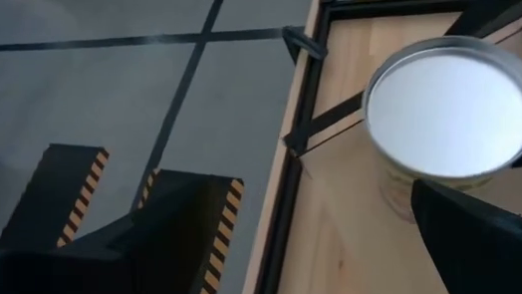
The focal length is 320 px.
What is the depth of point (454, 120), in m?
0.133
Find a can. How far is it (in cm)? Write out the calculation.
Pixel: (454, 100)
Endpoints: (412, 45), (483, 183)
Size in the image = sqrt((483 - 412)^2 + (183 - 45)^2) = 155 px
Physical size: about 6.8 cm
Depth = focal length * physical size / size in the image = 320 * 6.8 / 155 = 14.0 cm
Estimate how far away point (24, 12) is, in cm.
260.8
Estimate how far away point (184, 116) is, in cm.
162.3
